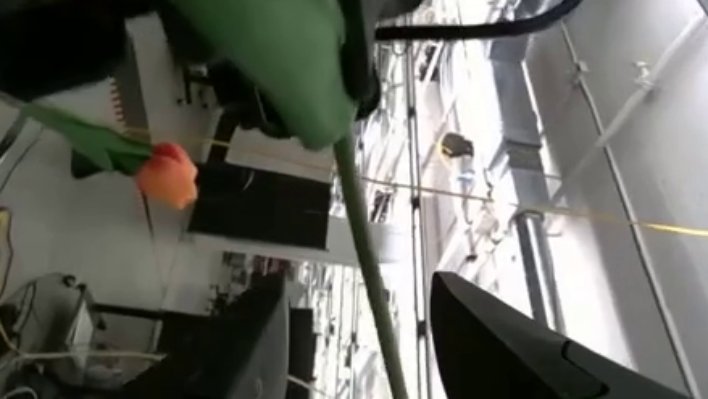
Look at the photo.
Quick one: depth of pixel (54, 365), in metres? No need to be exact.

2.73 metres

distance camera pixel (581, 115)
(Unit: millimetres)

3586 millimetres

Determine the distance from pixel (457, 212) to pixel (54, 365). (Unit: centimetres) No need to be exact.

346 centimetres

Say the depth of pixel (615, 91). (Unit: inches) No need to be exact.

130 inches

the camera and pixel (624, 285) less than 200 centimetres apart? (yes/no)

No

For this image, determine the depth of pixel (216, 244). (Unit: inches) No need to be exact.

228 inches

